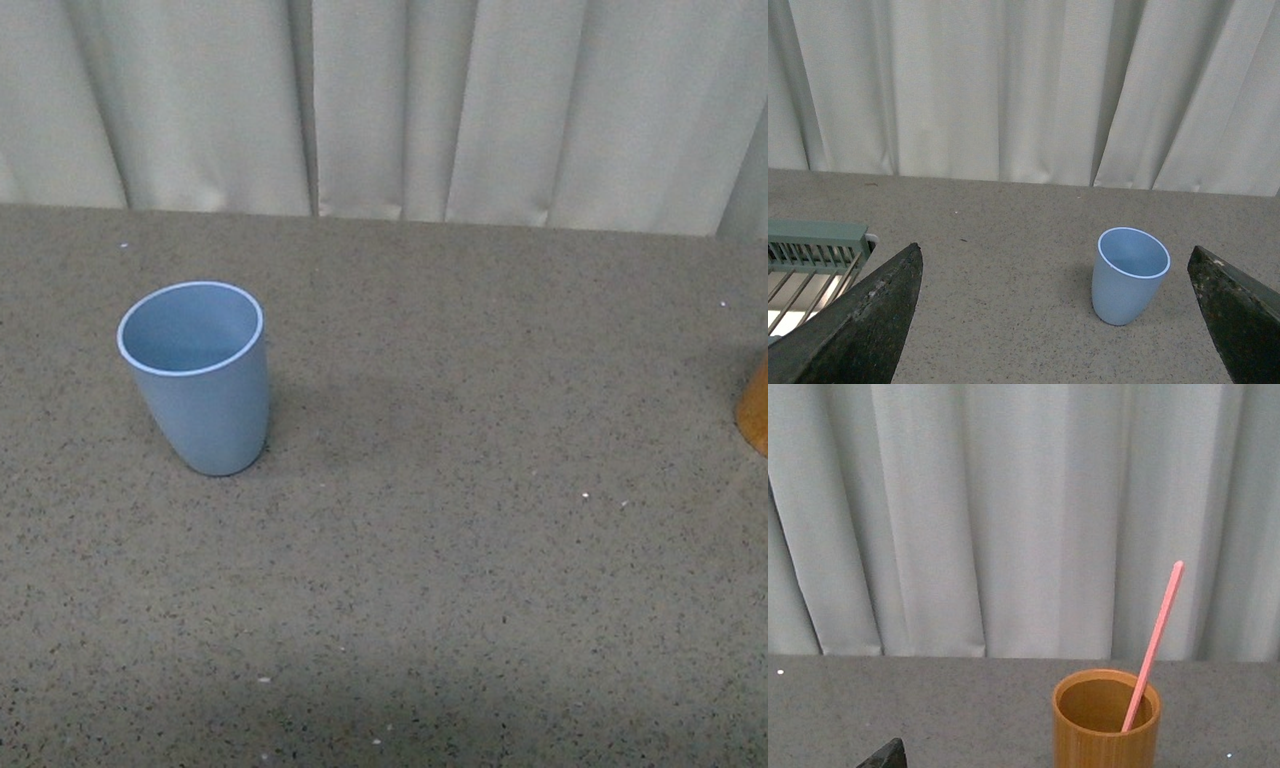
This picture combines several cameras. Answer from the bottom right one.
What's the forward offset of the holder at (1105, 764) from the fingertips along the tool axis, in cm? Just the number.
18.1
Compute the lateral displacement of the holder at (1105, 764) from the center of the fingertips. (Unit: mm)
right by 28
